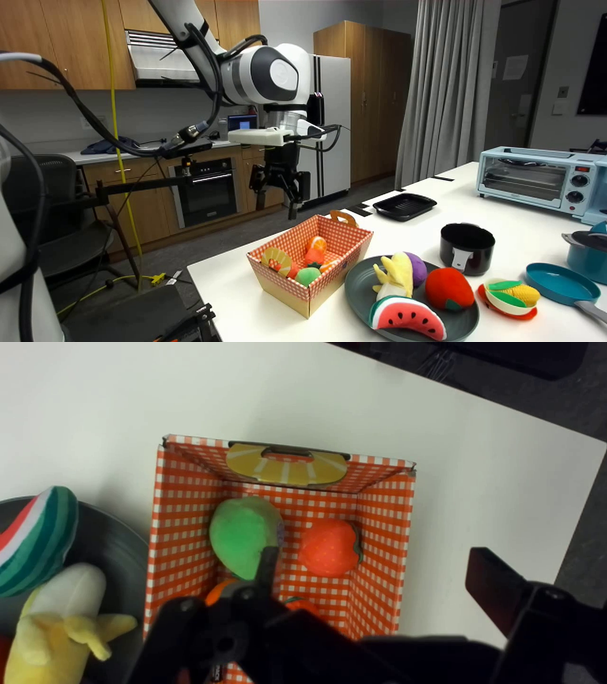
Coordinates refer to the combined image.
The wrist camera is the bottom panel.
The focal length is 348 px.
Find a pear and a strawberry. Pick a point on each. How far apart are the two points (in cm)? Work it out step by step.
Pear: at (243, 534), depth ≈ 27.9 cm
Strawberry: at (329, 547), depth ≈ 28.6 cm
Difference across the image ≈ 7.0 cm
Depth difference = 28.6 − 27.9 = 0.7 cm
Distance = √(difference across the image² + depth difference²) = √(7.0² + 0.7²) = 7.0 cm
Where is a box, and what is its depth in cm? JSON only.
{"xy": [182, 531], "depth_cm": 27.4}
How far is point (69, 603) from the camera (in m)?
0.298
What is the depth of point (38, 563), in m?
0.283
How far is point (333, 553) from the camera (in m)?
0.286
